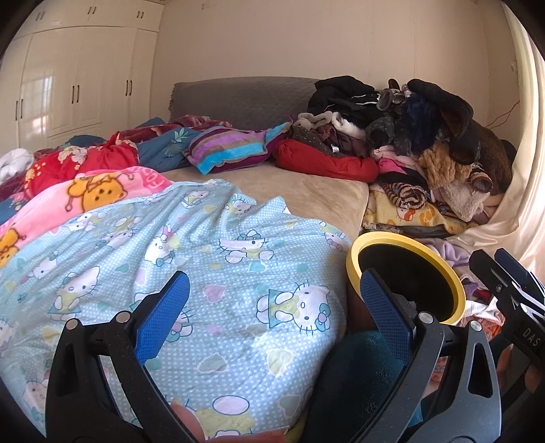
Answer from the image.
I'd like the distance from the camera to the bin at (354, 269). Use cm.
30.5 centimeters.
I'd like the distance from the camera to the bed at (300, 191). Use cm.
72.2 centimeters.
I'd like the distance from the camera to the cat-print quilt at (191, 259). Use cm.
34.4 centimeters.
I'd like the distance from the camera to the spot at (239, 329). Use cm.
23.1 centimeters.
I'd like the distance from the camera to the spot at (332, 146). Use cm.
102.3 centimeters.
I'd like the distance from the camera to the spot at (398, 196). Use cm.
83.0 centimeters.
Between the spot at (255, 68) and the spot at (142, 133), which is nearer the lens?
The spot at (142, 133).
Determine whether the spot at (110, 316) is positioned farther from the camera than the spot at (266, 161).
No.
